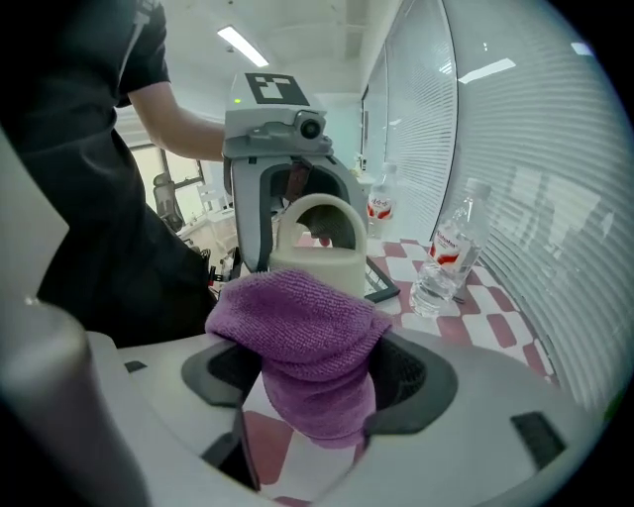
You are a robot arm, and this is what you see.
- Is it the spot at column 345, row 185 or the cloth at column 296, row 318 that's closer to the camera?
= cloth at column 296, row 318
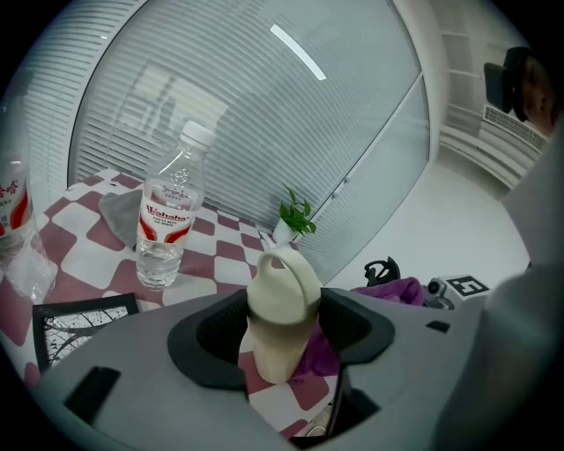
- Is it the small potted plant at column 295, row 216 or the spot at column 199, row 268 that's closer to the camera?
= spot at column 199, row 268
